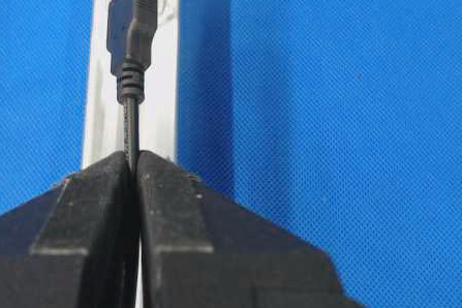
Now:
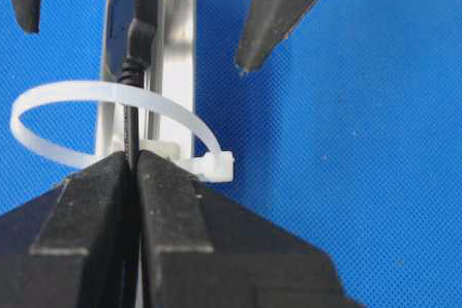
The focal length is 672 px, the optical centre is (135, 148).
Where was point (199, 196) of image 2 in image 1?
on the gripper
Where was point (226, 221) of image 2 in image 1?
on the gripper
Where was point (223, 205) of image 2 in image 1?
on the gripper
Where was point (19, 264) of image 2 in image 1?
on the gripper
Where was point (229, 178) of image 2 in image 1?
out of view
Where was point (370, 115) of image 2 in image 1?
out of view
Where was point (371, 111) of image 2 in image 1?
out of view
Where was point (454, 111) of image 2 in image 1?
out of view
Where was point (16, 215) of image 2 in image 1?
on the gripper
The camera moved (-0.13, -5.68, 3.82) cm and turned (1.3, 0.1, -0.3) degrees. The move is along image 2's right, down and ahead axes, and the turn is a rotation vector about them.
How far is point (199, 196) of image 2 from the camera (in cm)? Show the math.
Match in image 1: it moves with the camera, so can't triangulate
Depth ≈ 11.7 cm
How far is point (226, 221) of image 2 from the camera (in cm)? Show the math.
Match in image 1: it moves with the camera, so can't triangulate
Depth ≈ 10.4 cm
